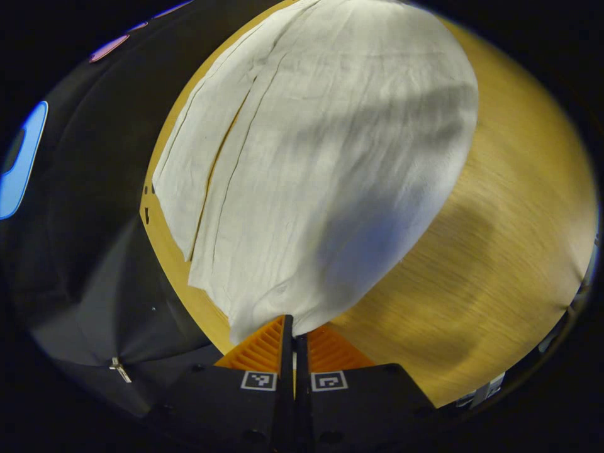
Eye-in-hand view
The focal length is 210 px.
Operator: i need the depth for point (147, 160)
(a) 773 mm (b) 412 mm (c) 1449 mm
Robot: b
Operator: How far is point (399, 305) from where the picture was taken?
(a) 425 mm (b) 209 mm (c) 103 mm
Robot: c
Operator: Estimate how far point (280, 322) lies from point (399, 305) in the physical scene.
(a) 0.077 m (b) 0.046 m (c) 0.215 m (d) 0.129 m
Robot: a
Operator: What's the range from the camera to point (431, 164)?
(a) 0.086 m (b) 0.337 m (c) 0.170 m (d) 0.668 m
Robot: a
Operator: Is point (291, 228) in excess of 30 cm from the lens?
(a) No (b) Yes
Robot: a
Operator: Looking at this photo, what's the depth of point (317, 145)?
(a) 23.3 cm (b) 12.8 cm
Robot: b
